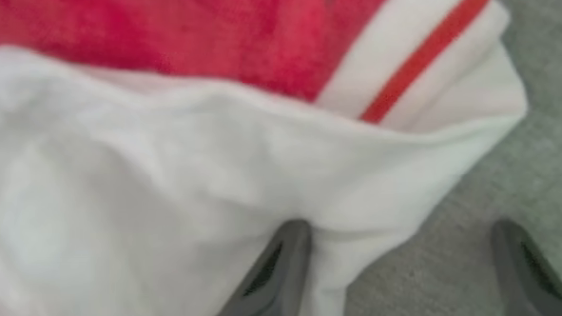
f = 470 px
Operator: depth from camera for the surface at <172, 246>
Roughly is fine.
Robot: 4 in
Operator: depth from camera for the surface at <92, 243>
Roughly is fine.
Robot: 4 in
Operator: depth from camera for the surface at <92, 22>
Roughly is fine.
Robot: 4 in
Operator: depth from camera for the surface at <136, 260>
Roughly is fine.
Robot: 4 in
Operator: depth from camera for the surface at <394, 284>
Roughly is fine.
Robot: 4 in
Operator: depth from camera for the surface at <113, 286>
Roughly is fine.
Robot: 4 in
